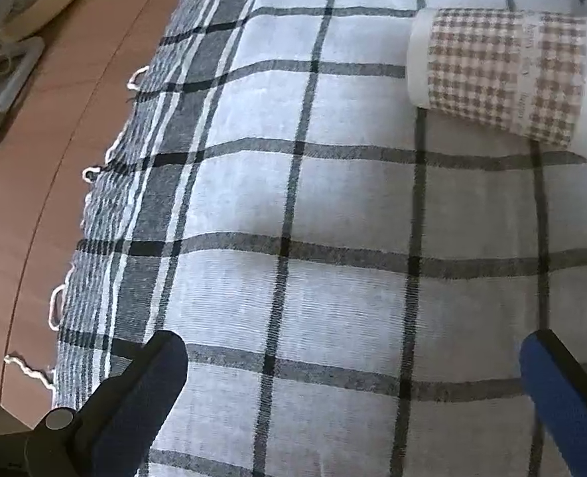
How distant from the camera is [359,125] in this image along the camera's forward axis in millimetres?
203

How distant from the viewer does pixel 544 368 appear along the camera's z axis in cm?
8.6

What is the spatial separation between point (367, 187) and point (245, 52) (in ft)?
0.411

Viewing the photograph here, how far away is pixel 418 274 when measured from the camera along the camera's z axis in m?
0.172

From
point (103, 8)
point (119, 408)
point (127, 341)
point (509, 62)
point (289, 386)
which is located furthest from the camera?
point (103, 8)

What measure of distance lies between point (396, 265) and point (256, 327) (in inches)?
2.72

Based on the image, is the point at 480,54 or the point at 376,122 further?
the point at 376,122

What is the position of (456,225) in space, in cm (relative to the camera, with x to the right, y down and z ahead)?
(7.4, -0.6, 17.4)

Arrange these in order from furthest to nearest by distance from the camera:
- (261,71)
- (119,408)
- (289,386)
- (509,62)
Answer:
(261,71) → (289,386) → (509,62) → (119,408)

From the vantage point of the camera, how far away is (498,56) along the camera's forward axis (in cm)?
13.8

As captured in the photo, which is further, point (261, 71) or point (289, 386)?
point (261, 71)

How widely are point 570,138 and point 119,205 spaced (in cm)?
23.8

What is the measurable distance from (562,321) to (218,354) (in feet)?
0.513

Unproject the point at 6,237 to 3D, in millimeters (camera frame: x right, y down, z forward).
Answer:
(-222, 3, 257)

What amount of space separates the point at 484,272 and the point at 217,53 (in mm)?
210

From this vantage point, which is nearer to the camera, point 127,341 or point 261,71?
point 127,341

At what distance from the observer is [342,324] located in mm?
173

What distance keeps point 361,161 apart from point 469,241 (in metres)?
0.065

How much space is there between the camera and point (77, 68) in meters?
0.302

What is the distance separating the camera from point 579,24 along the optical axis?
0.120 m

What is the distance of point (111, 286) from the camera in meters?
0.211

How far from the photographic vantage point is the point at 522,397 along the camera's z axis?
0.467ft

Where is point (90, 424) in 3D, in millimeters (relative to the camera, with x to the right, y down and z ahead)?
(-43, 38, 71)
